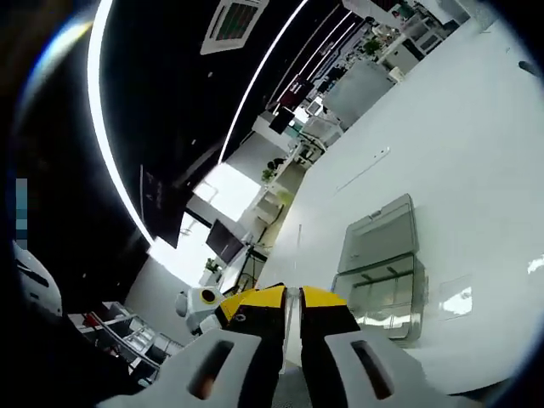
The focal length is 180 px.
Depth estimate for the fixture at (382, 273), please. I need it in millimeters. Answer: roughly 248 mm
Depth estimate for pixel (148, 157), please. I need it in millimeters. Answer: roughly 2323 mm
Depth estimate for pixel (372, 247), please. I need it in millimeters. Answer: roughly 298 mm
Depth estimate for pixel (189, 270), please. I need it in millimeters. Answer: roughly 3532 mm
Depth estimate for pixel (360, 174), please. I need it in millimeters. Answer: roughly 564 mm
Depth estimate for pixel (326, 269), please. I need it in millimeters. Answer: roughly 426 mm
What depth does the camera see pixel (409, 292) at (millimeters)? Answer: roughly 194 mm
